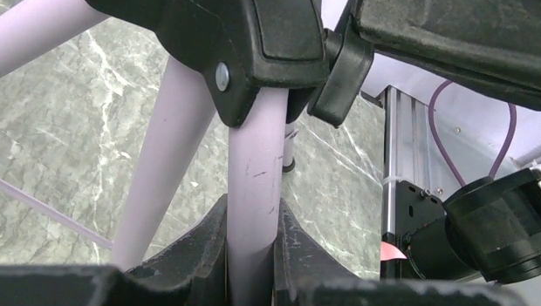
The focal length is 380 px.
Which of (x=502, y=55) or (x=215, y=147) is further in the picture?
(x=215, y=147)

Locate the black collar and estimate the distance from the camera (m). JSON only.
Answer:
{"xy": [251, 10], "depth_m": 0.070}

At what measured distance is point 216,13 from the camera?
0.248 feet

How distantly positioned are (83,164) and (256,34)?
0.967 ft

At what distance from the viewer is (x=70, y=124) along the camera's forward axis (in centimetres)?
33.3

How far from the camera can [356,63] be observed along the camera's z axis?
103mm

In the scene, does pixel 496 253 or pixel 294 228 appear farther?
pixel 496 253

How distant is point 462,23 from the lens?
3.79 inches

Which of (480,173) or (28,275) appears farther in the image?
(480,173)

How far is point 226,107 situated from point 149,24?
3.0 cm

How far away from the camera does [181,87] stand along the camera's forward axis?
0.367 ft

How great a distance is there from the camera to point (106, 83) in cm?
37.4

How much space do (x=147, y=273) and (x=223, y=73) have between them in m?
0.043

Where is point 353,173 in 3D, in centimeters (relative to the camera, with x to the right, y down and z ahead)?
(10.1, 2.5, 45.8)

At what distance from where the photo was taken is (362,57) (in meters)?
0.102

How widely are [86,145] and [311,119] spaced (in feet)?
0.859

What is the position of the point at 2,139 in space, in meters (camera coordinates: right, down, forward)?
(-0.216, -0.010, 0.300)

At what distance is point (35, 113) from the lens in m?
0.325
